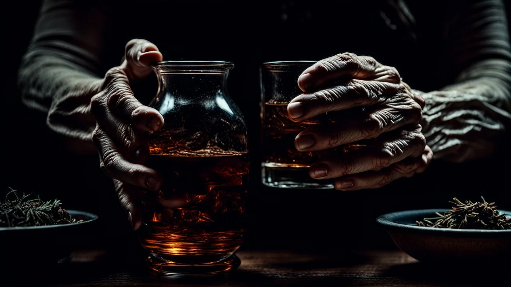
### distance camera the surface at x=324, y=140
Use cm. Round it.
73 cm

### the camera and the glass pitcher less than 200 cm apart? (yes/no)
yes

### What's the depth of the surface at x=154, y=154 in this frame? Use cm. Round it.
74 cm

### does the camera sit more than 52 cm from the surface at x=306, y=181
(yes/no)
yes

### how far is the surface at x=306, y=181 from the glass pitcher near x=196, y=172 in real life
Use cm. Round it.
12 cm

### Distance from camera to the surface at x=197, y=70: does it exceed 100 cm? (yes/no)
no

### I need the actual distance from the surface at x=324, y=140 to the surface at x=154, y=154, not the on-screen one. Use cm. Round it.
16 cm

